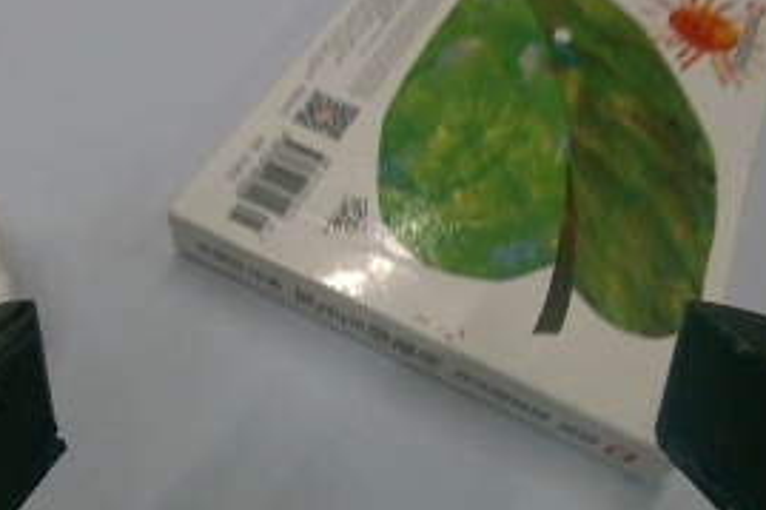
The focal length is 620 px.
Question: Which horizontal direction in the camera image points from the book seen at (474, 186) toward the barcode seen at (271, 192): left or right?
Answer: left

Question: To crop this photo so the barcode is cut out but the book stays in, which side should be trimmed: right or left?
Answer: left

